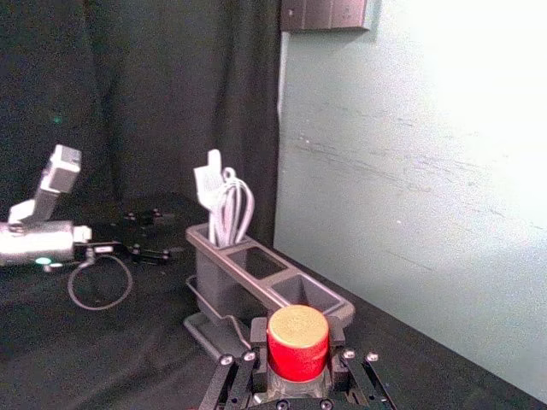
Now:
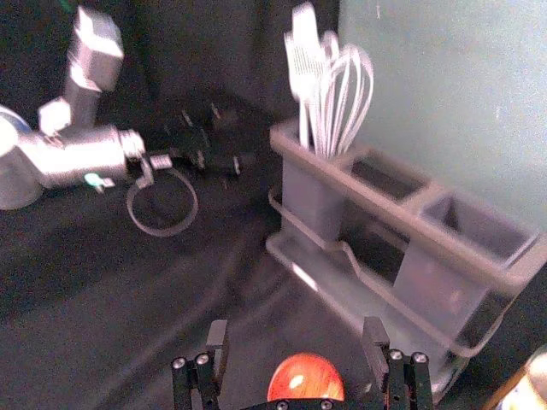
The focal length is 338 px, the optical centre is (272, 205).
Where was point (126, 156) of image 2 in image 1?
[75, 243]
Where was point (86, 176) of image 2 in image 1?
[39, 257]
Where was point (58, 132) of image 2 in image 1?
[23, 224]
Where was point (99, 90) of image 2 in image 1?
[59, 194]
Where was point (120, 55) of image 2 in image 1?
[78, 170]
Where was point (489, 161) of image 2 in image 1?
[398, 259]
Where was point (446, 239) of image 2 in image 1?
[281, 304]
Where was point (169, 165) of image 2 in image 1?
[109, 251]
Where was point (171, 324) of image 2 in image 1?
[87, 389]
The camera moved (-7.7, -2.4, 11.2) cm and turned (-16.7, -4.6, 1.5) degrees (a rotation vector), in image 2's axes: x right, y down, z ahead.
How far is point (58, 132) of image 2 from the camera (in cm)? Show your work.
Same point in image 1: (23, 224)
Lens distortion: small
Corrected for the turn = (23, 224) rotated by (16.7, 4.6, -1.5) degrees = (57, 132)
Disparity in x = 57 - 58 = -1 px, too small to triangulate
Depth by eye ≈ 32.3 cm
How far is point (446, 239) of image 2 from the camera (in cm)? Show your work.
Same point in image 1: (281, 304)
Lens distortion: small
Corrected for the turn = (281, 304) rotated by (16.7, 4.6, -1.5) degrees = (309, 202)
Disparity in x = 309 - 446 = -137 px
Pixels from centre = 309 - 272 = 37 px
Depth = (focal length * move right - pixels from centre * move ahead) / disparity = (338 * (-7.7) - 37 * 11.2) / (-137) = (-2602.6 - 414.4) / (-137) = -3017 / (-137) = 22.0 cm
